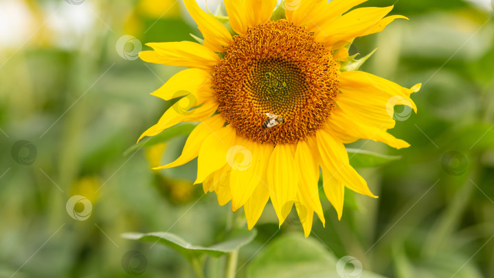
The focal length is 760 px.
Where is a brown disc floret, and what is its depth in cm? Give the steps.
Position in the image: (275, 83)
Edges: (219, 108), (332, 58)
Span in the image = √((332 - 219)² + (108 - 58)²) = 124 px
Physical span ≈ 7.6 cm
Distance from the camera = focal length × physical span / span in the image = 760 × 7.6 / 124 = 46.6 cm
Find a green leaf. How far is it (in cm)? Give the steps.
Position in the image: (194, 249)
Edges: (121, 235), (249, 242)
Span in the image = √((249 - 121)² + (242 - 235)²) = 128 px
Physical span ≈ 7.7 cm
Distance from the camera = focal length × physical span / span in the image = 760 × 7.7 / 128 = 45.7 cm
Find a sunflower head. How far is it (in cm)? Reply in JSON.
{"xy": [277, 90], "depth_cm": 49.0}
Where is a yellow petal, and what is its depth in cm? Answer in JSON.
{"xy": [346, 4], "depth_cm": 44.8}
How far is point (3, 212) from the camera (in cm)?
92.1
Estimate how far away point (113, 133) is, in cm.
87.1
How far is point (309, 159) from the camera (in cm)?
47.4
